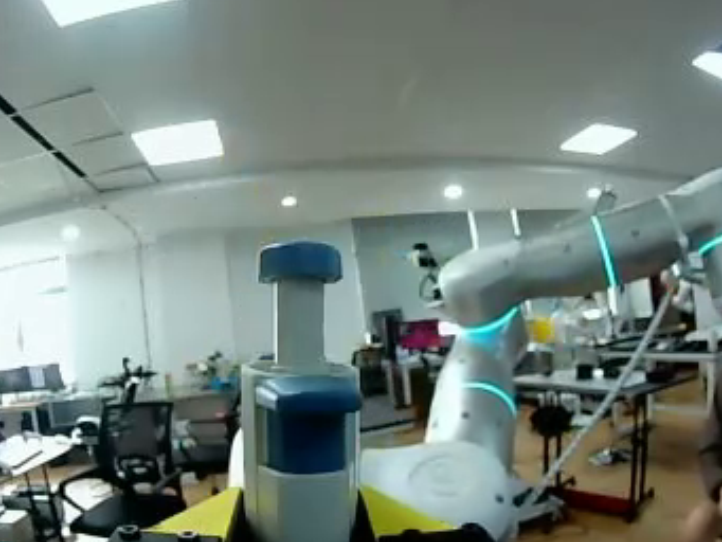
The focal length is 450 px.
[request] Distance of pixel (x=579, y=456) from the lens, in metres?
[reply] 3.01 meters.
[request] 2.7 meters — is pixel (x=276, y=161) closer than that to the camera? (yes/no)
[reply] No.
[request] From where this photo was taken, how far away is pixel (x=543, y=500), in metres?
[reply] 2.11 meters.
